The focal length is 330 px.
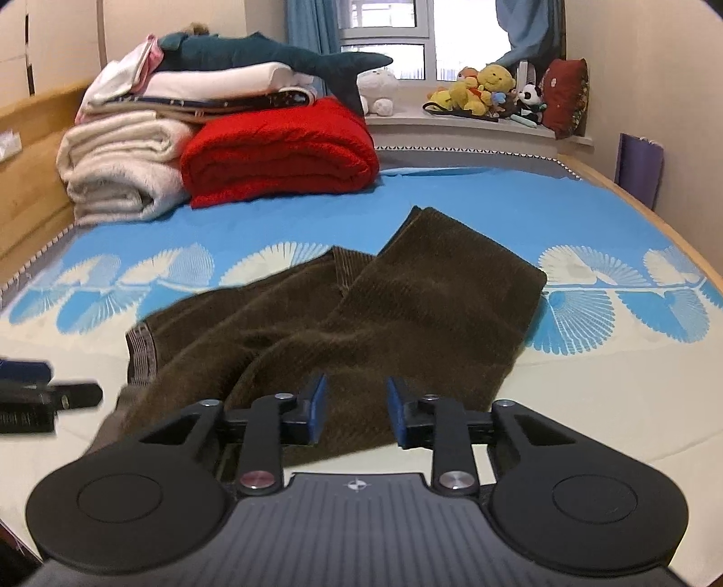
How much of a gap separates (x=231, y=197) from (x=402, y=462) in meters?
0.854

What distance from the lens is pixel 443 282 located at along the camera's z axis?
48.1 cm

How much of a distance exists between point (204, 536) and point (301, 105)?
1026 millimetres

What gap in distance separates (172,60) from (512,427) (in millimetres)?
1308

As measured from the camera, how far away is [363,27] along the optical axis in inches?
62.22

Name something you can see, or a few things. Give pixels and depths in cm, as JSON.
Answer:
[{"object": "pants", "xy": [407, 307], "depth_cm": 45.1}, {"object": "folded red blanket", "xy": [280, 154], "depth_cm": 81.1}, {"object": "plush shark", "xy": [271, 54], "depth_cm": 83.5}]

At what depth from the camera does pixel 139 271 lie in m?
0.654

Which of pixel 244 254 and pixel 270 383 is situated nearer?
pixel 270 383

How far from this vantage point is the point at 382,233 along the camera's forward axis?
69.6 centimetres

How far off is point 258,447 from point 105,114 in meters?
1.281

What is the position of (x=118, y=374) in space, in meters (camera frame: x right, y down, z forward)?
(-0.362, 0.111, 0.413)

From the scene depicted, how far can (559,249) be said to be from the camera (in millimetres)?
608

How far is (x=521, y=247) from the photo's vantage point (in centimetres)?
62.3

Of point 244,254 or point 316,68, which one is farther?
point 316,68

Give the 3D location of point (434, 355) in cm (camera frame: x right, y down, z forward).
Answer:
(9.2, 6.4, 39.4)

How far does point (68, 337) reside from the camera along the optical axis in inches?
18.85

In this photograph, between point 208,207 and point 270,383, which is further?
point 208,207

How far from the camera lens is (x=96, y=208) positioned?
910mm
